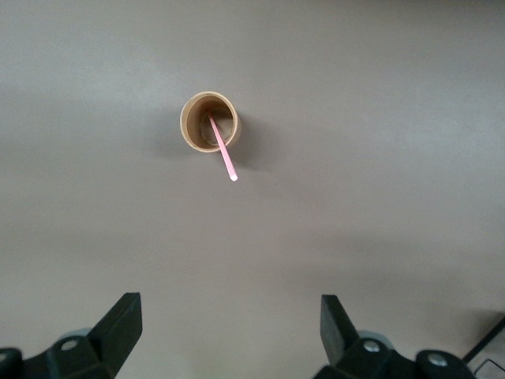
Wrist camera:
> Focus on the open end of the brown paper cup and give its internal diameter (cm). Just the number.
7.3
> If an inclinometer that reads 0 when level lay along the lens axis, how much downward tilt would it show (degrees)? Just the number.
82
